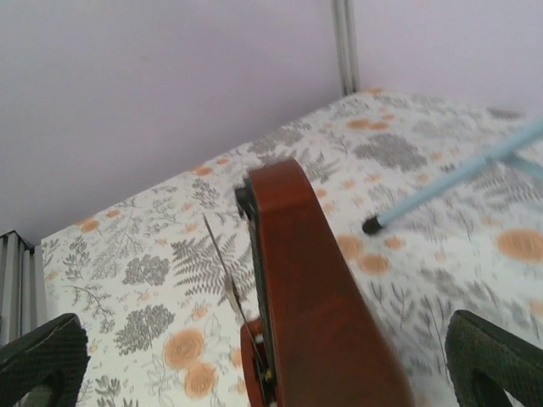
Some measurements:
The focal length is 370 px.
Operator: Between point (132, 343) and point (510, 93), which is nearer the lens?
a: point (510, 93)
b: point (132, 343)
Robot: b
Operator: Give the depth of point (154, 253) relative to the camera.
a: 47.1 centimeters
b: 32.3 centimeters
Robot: a
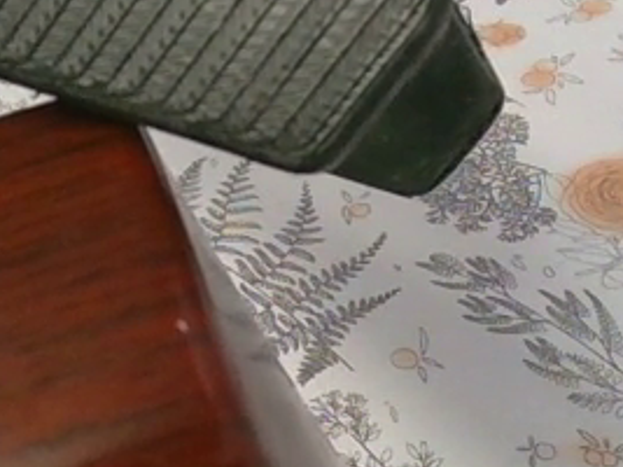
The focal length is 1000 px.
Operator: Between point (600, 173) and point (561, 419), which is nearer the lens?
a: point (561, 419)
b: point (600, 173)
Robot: a
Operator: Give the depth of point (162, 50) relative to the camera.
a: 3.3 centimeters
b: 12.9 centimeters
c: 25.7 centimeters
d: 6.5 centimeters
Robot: d
